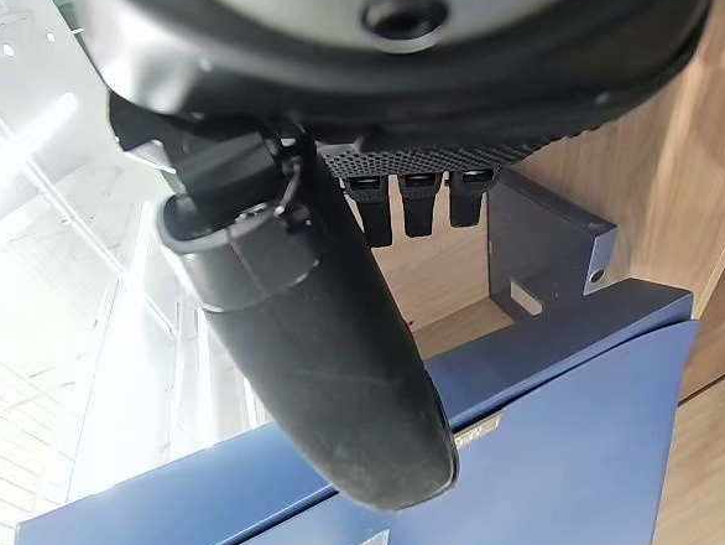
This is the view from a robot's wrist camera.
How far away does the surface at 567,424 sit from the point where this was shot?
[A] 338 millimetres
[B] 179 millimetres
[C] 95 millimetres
[B]
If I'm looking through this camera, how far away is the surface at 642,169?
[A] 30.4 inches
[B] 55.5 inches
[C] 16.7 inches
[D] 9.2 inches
[C]
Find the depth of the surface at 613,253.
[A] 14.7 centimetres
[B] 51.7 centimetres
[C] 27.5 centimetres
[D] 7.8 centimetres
[B]
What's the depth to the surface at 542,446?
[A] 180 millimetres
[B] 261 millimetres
[A]
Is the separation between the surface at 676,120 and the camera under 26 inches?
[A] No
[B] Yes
[B]
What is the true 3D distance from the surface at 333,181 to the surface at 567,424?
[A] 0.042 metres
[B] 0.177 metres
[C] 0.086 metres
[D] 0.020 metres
[B]
